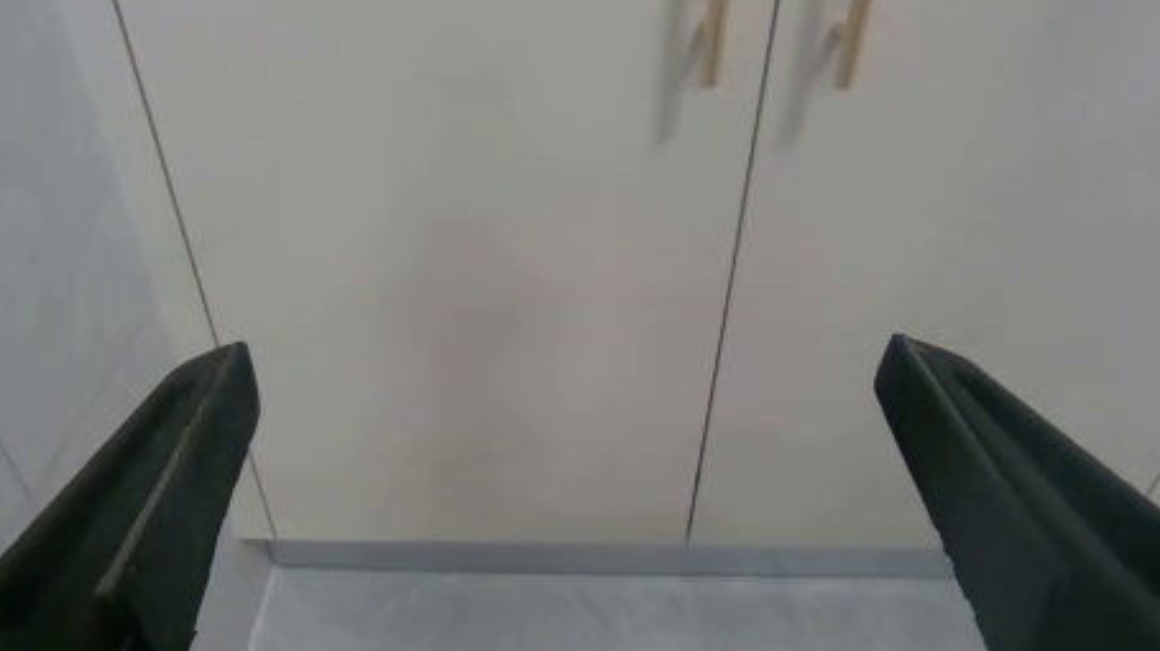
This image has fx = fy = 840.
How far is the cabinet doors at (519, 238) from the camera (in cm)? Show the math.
Physical size ≈ 38.8 cm
Edge pixels: (195, 238), (732, 238)
Size in pixels = 732 - 195 = 537 px
Depth = focal length * physical size / size in pixels = 840 * 38.8 / 537 = 60.7 cm
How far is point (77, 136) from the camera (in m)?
0.509
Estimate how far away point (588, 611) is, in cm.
88.5
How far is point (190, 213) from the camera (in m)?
0.585
